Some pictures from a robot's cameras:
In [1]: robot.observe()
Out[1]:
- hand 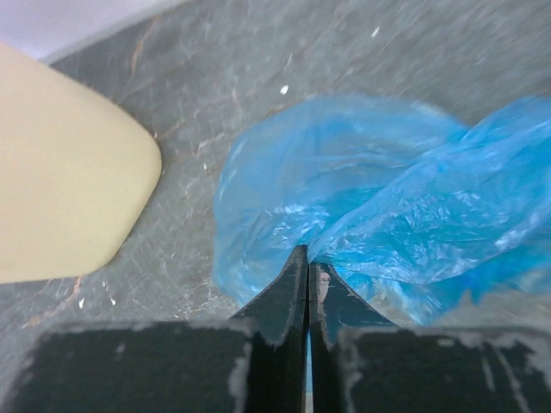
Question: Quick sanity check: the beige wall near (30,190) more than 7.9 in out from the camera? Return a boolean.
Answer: true

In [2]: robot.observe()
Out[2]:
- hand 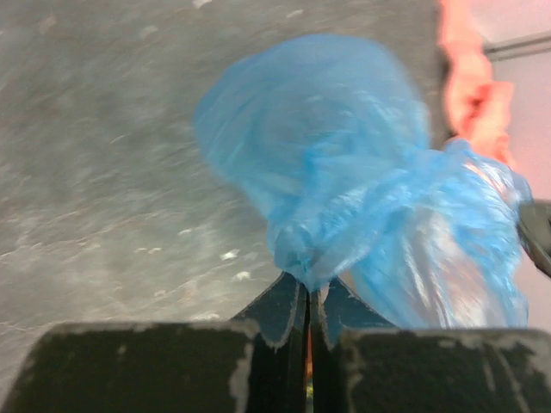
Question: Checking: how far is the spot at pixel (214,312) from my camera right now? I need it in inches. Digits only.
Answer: 12.4

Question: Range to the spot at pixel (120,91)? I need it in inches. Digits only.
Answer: 10.1

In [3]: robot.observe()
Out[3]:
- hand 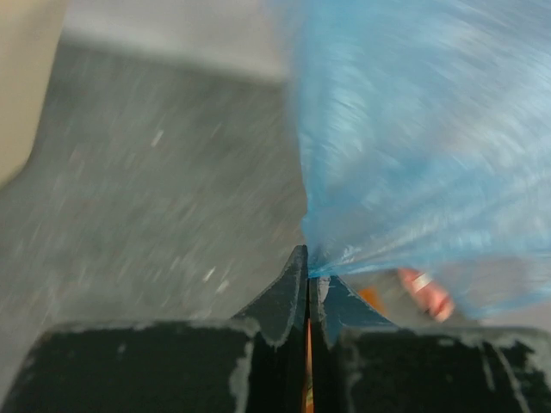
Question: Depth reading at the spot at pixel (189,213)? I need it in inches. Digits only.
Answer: 19.2

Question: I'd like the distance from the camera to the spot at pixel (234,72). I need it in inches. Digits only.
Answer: 24.4

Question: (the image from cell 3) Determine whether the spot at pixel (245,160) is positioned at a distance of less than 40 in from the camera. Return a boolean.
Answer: true

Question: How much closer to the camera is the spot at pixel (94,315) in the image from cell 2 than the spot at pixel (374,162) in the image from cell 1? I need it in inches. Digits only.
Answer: 1.6

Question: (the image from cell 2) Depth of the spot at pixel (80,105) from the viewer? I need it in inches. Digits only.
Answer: 9.5

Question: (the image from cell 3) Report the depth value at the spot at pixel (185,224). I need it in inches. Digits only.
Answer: 18.9

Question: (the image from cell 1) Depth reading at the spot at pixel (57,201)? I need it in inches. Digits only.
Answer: 12.9

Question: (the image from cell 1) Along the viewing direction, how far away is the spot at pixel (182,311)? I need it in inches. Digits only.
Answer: 14.8

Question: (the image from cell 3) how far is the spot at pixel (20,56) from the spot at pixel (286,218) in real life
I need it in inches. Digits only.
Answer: 14.6

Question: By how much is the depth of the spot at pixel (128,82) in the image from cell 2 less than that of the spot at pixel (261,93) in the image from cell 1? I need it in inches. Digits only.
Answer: 4.4

